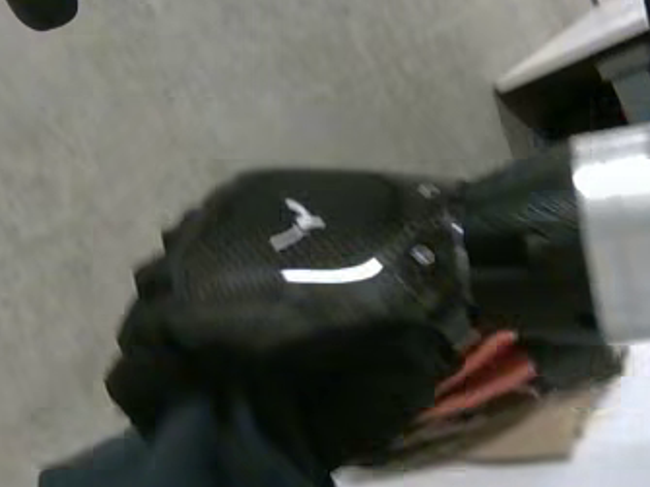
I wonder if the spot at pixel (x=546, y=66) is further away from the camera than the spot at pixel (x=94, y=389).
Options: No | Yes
Yes
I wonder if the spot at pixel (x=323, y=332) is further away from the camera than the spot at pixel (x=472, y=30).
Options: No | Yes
No
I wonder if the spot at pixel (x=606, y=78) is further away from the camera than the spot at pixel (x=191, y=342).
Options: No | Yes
Yes
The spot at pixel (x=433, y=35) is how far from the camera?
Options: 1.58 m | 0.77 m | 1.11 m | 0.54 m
1.58 m
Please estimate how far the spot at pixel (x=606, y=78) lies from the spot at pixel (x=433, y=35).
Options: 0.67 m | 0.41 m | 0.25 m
0.41 m
